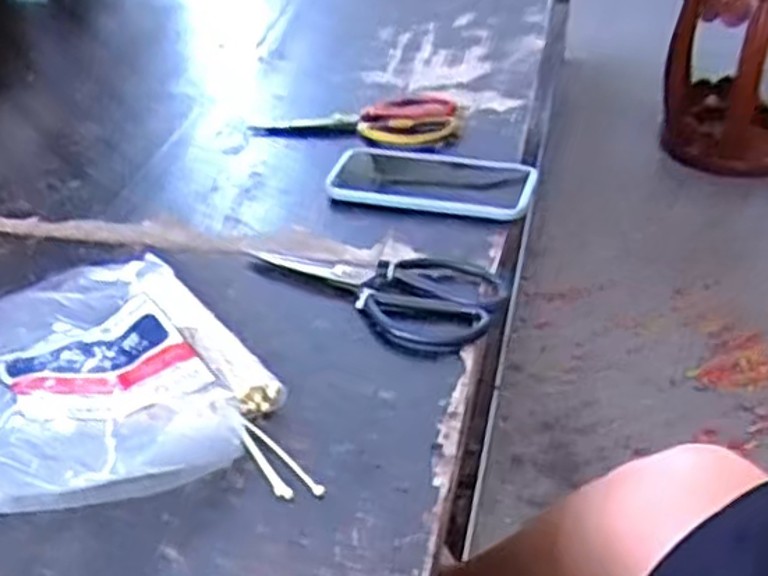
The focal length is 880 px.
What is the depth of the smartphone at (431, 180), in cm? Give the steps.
Opposite edges: (329, 172), (534, 198)
True span across the view ≈ 17.5 cm
Apparent span = √((534 − 329)² + (198 − 172)²) = 207 px
Depth = focal length × true span / apparent span = 880 × 17.5 / 207 = 74.4 cm
